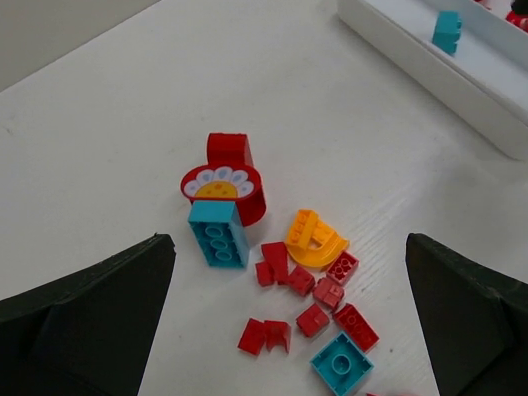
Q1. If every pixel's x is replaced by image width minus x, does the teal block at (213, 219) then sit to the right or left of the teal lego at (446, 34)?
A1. Right

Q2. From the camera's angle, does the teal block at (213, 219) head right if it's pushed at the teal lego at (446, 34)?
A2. Yes

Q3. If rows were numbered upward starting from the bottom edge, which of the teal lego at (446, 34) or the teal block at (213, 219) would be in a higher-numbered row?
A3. The teal lego

